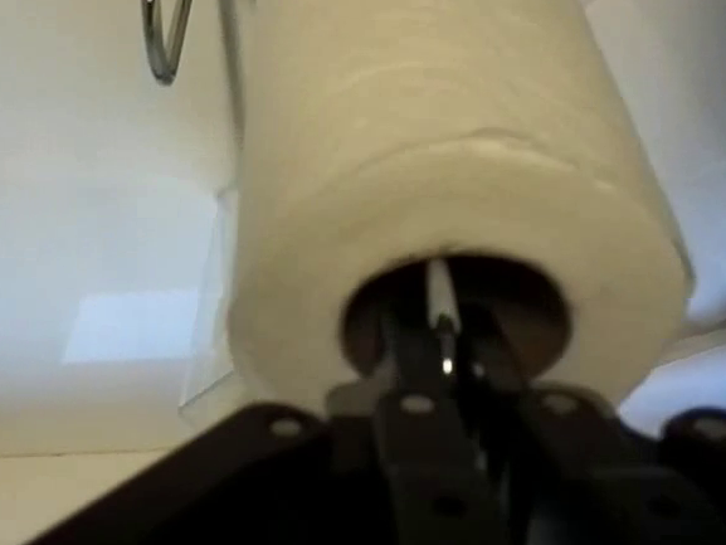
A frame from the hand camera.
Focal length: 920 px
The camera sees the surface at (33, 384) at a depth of 0.649 meters.
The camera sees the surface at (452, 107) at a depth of 0.152 meters.
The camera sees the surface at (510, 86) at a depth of 0.158 meters.
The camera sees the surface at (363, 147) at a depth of 0.149 meters.
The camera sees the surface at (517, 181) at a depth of 0.148 meters.
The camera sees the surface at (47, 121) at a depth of 0.515 meters.
